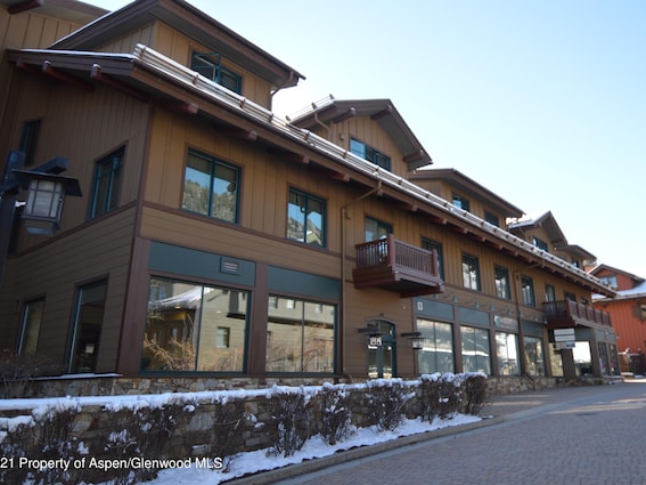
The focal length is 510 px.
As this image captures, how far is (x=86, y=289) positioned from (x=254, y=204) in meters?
4.58

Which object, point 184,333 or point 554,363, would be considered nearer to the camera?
point 184,333

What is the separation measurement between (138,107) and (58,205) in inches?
290

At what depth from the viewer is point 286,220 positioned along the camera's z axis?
47.7 ft

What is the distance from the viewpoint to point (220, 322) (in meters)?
12.2

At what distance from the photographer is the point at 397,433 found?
33.1ft

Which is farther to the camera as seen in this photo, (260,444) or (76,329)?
(76,329)

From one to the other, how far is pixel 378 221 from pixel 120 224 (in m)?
9.14

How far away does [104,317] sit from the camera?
11079 mm

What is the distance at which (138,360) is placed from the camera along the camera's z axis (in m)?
10.6

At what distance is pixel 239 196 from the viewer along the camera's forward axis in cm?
1341

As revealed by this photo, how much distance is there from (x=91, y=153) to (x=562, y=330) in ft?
66.4

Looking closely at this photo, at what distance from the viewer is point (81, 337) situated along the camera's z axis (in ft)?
38.3

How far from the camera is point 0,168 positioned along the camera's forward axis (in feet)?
52.8

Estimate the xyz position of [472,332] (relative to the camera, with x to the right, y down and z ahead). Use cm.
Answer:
(634, 382, 2139)

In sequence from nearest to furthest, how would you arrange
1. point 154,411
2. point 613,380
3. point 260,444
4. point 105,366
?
point 154,411 < point 260,444 < point 105,366 < point 613,380

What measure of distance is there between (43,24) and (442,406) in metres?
18.2

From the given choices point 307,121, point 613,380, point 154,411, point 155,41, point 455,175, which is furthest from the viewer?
point 613,380

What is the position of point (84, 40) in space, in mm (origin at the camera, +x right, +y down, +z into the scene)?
(-6821, -5784, 14786)

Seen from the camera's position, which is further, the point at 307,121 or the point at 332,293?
the point at 307,121

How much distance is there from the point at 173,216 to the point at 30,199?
20.4ft

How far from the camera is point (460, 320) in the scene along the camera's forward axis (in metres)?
20.7

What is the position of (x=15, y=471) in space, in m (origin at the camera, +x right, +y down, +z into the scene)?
(-3.04, 2.27, 5.13)
